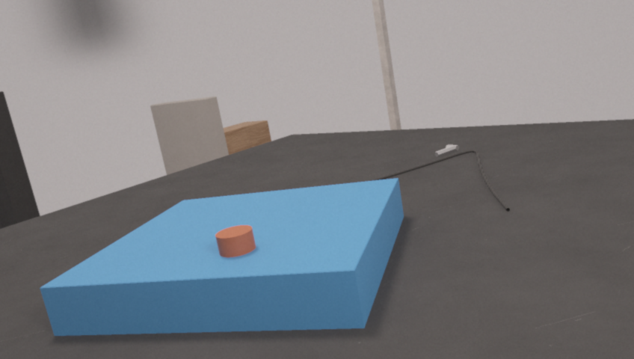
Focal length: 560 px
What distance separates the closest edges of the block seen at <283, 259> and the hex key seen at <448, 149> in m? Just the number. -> 0.23
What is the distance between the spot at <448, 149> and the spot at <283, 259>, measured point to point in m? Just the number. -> 0.43
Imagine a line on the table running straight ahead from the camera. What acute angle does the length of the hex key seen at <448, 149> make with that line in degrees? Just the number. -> 55
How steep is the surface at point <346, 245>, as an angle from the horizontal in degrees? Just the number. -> 0
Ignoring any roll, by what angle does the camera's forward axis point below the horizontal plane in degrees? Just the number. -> 13
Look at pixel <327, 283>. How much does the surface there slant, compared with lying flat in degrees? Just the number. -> 90
